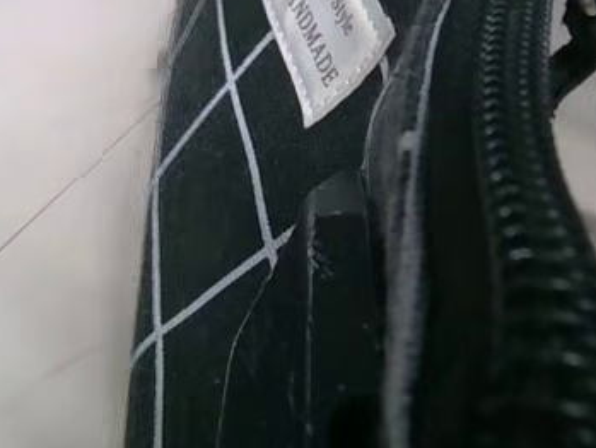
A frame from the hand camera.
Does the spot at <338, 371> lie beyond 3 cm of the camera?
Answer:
Yes
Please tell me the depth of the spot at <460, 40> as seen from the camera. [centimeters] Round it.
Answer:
8 cm
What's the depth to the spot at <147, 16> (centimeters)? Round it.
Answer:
26 cm
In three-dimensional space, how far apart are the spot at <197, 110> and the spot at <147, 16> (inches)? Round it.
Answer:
3 in
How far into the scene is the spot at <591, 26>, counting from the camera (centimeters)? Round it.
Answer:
9 cm
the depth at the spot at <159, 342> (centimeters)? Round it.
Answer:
16 cm
